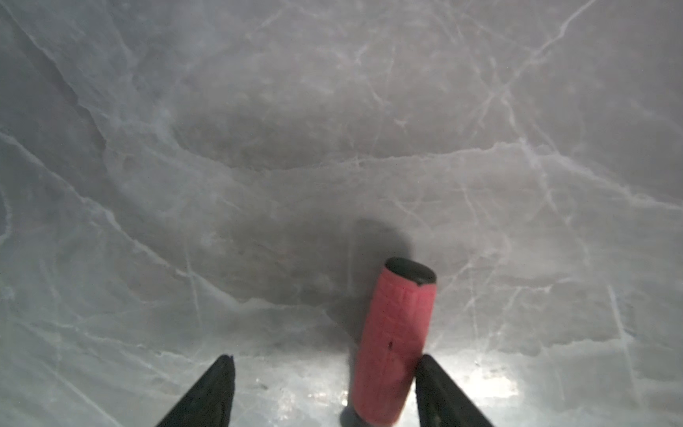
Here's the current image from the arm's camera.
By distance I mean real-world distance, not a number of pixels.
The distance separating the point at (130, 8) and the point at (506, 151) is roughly 17 cm.
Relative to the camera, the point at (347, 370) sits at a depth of 12 cm.
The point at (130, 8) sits 11 cm from the camera.
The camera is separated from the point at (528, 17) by 11 cm.
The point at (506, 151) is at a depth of 11 cm.
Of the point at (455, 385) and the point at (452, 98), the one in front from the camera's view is the point at (455, 385).
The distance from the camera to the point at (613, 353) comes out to 11 cm.
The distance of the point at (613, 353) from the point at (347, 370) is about 11 cm.
